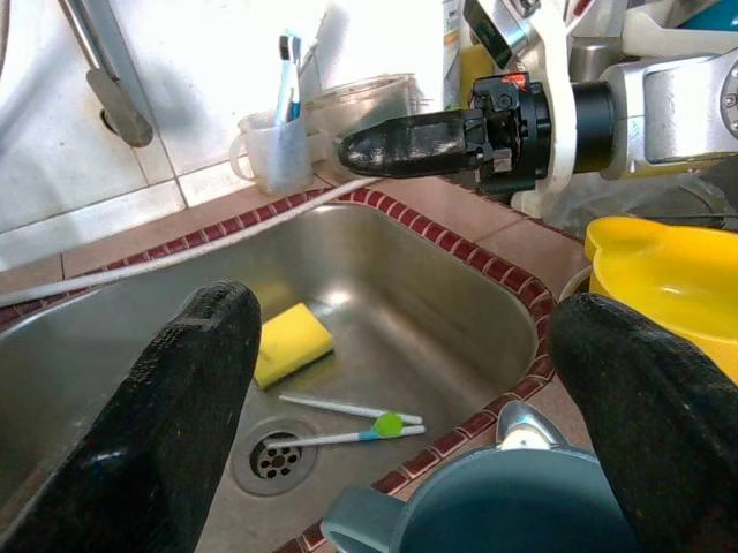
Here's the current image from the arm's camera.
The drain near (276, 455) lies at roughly 44.0 centimeters from the camera.
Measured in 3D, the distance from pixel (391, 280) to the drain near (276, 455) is 21.4 centimeters.
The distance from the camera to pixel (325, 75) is 54.8 centimeters.
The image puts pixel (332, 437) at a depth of 44.0 centimeters.
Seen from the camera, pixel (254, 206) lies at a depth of 51.2 centimeters.
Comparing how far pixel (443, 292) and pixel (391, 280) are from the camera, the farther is pixel (391, 280).
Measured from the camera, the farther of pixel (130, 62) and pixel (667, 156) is pixel (130, 62).
